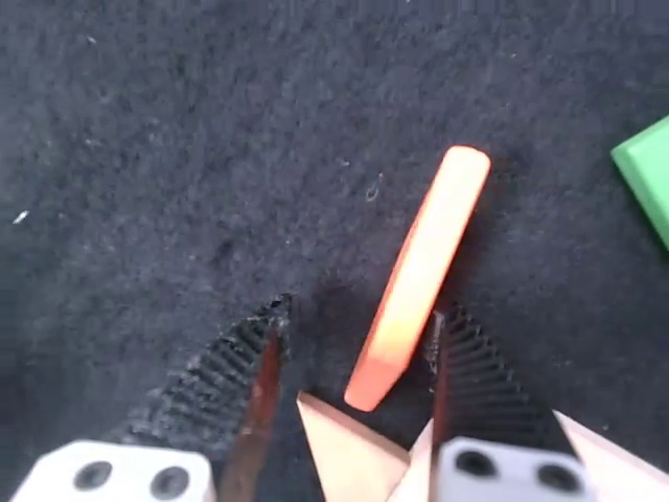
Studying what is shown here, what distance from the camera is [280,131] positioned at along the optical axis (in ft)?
0.416

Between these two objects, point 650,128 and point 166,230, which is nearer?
point 650,128

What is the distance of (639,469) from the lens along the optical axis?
0.129m

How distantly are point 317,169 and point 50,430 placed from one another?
11.8 cm

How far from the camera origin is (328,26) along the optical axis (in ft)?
0.396

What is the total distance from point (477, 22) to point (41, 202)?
0.419ft

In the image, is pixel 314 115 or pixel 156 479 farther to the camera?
pixel 314 115

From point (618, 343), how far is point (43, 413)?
0.170 meters

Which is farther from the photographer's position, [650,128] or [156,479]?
[650,128]

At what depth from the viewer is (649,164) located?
0.112 m

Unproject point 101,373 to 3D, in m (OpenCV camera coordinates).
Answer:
(-0.068, 0.039, 0.144)

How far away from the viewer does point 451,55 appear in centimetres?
11.9

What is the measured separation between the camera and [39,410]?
149 mm

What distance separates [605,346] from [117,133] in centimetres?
14.4

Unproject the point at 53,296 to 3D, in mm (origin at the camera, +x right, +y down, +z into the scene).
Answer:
(-81, 16, 141)

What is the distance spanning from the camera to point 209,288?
13.6 centimetres

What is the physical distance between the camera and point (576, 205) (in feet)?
0.399

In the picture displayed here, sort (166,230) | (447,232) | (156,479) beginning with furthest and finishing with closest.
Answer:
(166,230), (447,232), (156,479)

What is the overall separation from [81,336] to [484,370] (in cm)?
11.5

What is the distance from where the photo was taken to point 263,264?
0.134 metres

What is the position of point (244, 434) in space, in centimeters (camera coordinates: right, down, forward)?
(-1.5, 3.5, 8.8)

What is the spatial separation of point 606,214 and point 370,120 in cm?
6.5

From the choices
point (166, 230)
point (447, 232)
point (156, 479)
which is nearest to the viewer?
point (156, 479)
